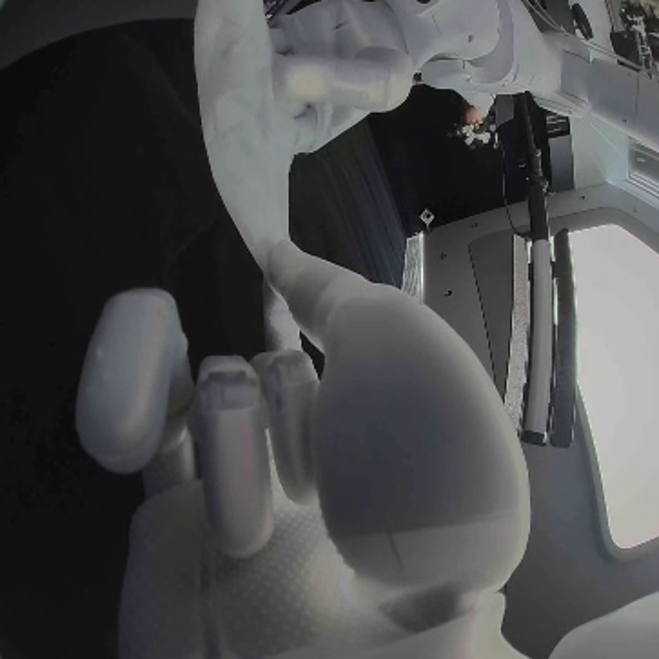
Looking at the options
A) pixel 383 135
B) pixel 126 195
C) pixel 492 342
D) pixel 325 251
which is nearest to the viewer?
pixel 126 195

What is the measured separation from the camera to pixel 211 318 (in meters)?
0.643

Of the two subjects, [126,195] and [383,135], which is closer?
[126,195]

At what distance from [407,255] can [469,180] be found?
3.432 feet

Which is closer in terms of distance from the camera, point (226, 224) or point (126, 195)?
point (126, 195)

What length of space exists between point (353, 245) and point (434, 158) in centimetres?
183.2

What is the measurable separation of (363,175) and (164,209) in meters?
1.597

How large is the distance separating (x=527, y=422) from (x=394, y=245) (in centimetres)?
213.8

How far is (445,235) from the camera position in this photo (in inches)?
103.51

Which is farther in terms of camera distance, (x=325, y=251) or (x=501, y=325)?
(x=501, y=325)

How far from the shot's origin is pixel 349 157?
1562 millimetres

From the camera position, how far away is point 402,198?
2.758 meters

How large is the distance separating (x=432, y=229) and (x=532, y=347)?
9.218 ft

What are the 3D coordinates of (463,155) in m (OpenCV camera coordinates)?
(1.486, -1.554, 2.211)

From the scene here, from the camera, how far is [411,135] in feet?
7.530

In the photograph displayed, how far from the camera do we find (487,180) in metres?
2.254

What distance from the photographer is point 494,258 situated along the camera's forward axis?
1992 mm

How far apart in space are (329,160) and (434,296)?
4.584ft

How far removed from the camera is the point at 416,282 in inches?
90.89

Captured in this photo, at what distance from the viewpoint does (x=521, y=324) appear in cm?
40.5

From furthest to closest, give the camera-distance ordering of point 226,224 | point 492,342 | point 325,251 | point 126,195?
1. point 492,342
2. point 325,251
3. point 226,224
4. point 126,195

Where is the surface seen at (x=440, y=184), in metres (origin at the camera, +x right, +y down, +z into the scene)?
(1.300, -1.373, 2.513)

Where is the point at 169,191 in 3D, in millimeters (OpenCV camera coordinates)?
(-444, -309, 554)
